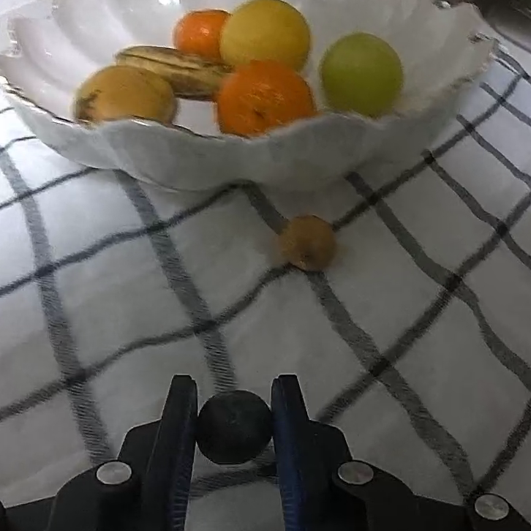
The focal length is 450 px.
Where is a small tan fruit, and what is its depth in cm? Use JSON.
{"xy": [305, 241], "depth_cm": 17.2}
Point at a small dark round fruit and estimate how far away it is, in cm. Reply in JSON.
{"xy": [232, 433], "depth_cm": 10.9}
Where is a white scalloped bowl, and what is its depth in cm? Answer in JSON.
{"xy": [134, 6], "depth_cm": 29.5}
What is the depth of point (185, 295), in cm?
18.1
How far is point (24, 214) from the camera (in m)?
0.217
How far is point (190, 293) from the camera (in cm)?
18.1
